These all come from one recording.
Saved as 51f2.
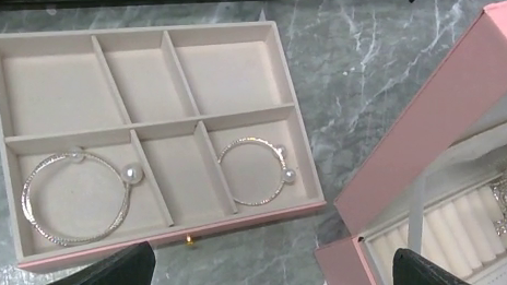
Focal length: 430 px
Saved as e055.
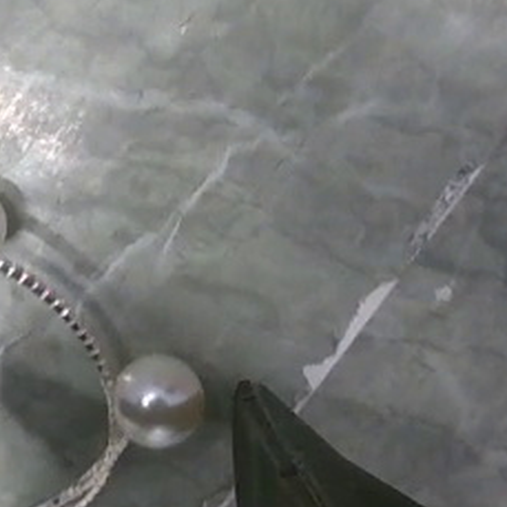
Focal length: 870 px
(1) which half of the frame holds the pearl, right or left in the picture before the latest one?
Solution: left
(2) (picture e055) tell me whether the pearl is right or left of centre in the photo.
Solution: left
